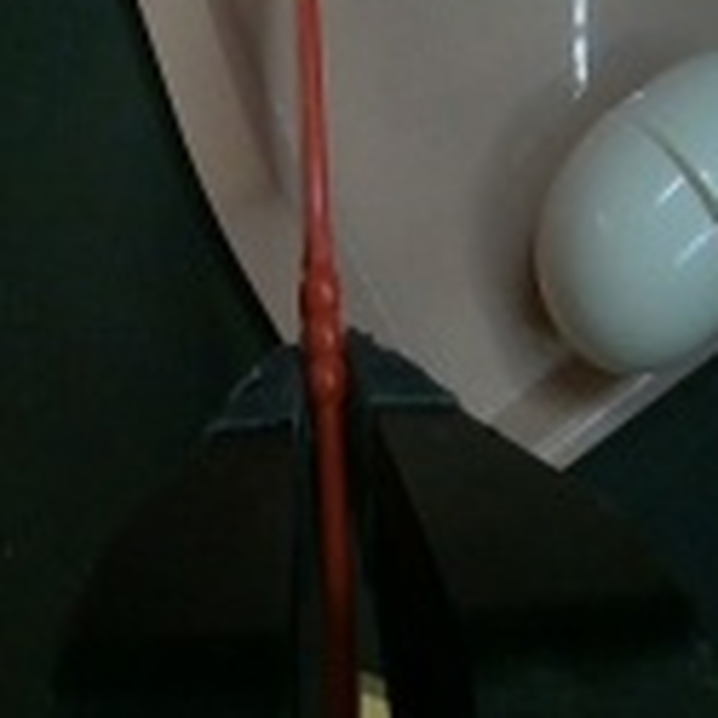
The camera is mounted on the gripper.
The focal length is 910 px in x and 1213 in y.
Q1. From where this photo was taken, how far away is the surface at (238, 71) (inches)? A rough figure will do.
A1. 7 in

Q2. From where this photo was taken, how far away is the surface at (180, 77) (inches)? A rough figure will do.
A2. 7 in

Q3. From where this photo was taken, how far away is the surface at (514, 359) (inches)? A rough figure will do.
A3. 8 in

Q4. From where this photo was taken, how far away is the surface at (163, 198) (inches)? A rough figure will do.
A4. 7 in

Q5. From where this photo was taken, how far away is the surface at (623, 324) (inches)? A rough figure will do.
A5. 7 in

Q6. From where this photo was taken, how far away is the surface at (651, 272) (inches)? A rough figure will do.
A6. 6 in

